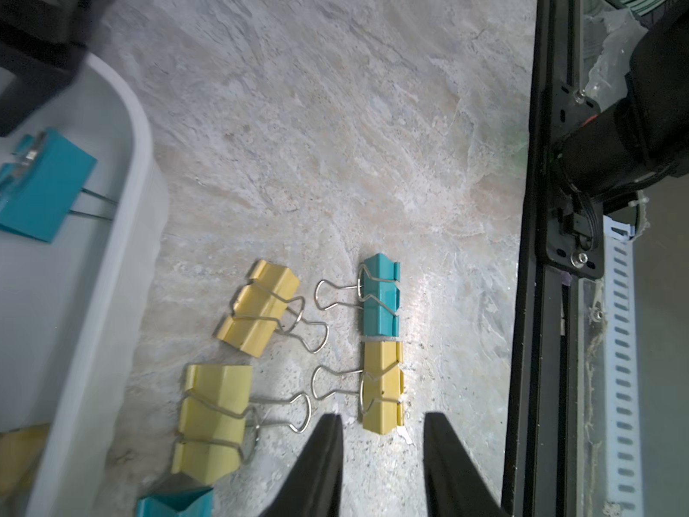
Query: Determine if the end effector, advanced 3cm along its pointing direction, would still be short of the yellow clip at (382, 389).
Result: yes
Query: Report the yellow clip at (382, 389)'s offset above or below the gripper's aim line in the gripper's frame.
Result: down by 5.6cm
